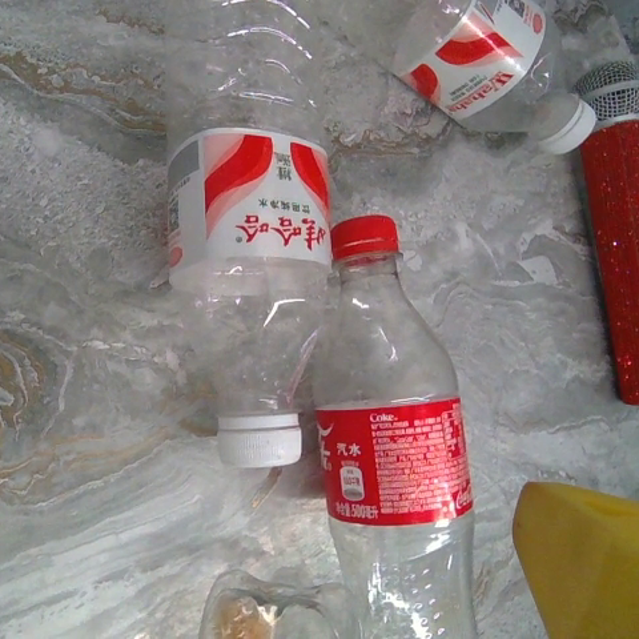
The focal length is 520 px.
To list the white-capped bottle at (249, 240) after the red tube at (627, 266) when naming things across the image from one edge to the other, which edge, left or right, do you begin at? right
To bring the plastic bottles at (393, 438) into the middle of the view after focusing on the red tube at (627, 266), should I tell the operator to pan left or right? left
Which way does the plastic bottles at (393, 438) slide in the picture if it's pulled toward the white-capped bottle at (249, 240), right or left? left
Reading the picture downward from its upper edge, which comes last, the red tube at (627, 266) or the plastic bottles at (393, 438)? the plastic bottles
